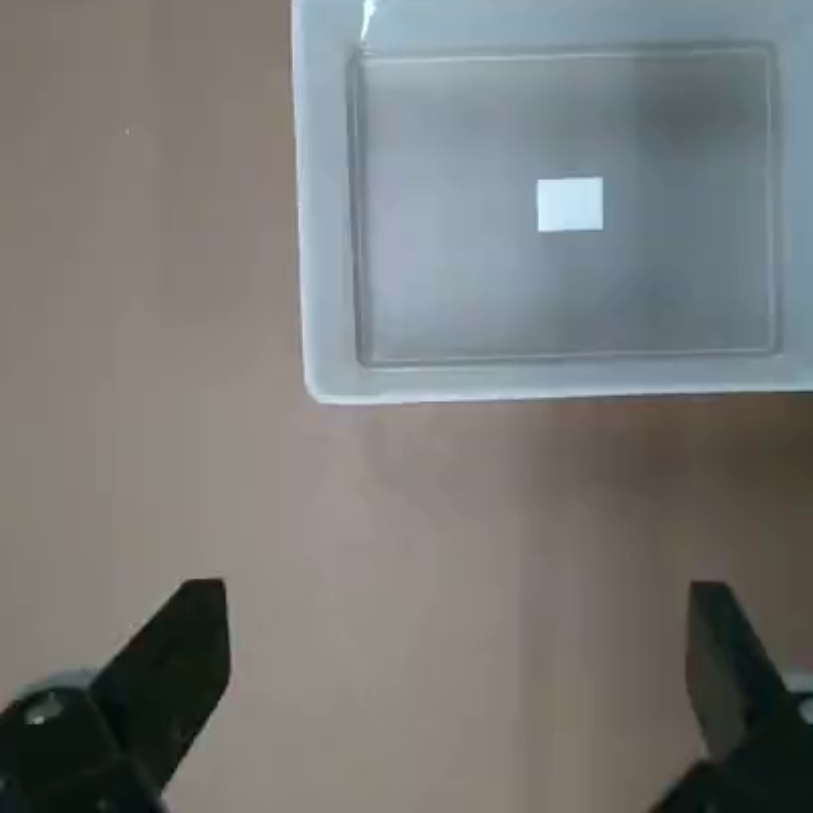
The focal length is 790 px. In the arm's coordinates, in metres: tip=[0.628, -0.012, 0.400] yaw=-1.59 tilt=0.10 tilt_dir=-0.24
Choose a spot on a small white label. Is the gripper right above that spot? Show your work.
Small white label: at (569, 202)
Going straight down, the gripper lands at: (489, 393)
Error right in the picture ≈ 0.057 m
Error up in the picture ≈ 0.134 m
Picture right, in the arm's axes = (cos(yaw), sin(yaw)) = (cos(-1.59), sin(-1.59)) = (-0.019, -1.000)
Picture up, in the arm's axes = (-sin(yaw), cos(yaw)) = (1.000, -0.019)
Move = error right × picture right + error up × picture up = 0.057 × (-0.019, -1.000) + 0.134 × (1.000, -0.019) = (0.133, -0.060) m
Goal = tip + move = (0.628, -0.012) + (0.133, -0.060) = (0.761, -0.072) m
Distance to move = √(0.133² + (-0.060)²) = 0.146 m
Lined up (within 0.02 m)? 0.146 ≥ 0.02, so no
